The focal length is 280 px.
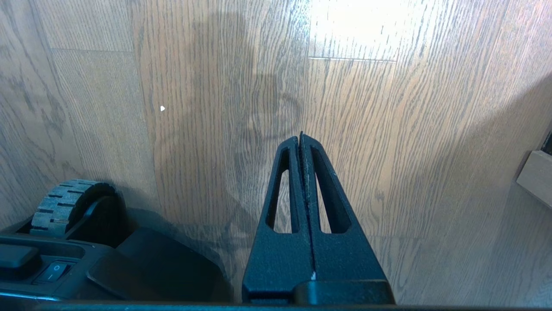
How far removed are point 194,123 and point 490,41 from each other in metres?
0.449

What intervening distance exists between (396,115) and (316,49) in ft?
0.527

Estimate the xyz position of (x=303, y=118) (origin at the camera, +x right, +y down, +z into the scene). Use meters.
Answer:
(0.045, -0.057, 0.436)

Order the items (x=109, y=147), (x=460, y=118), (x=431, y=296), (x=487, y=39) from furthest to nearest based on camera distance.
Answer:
(x=431, y=296) > (x=109, y=147) > (x=460, y=118) > (x=487, y=39)

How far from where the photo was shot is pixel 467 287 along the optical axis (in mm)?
562

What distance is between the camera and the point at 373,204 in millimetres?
495

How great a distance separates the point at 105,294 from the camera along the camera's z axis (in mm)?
300

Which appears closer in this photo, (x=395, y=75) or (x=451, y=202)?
(x=395, y=75)

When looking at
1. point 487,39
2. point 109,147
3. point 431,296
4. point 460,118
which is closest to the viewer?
point 487,39

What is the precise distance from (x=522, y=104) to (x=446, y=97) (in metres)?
0.116

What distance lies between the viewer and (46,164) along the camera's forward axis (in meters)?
0.495

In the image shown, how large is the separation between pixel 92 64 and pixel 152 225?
30.1 cm

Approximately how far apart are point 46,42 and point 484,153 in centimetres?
70.1

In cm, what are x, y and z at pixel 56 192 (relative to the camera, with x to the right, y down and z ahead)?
(-32.7, 5.7, 41.2)

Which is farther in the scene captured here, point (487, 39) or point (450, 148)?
point (450, 148)

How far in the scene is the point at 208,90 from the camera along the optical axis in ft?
1.397

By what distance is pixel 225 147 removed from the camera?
463mm

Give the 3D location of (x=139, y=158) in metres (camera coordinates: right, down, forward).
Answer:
(-0.236, 0.006, 0.479)

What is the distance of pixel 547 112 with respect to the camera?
16.31 inches

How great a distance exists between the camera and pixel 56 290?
10.88 inches

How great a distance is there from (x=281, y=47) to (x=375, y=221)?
347mm

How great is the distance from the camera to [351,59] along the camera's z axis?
1.307 ft

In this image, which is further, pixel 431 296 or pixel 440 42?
pixel 431 296
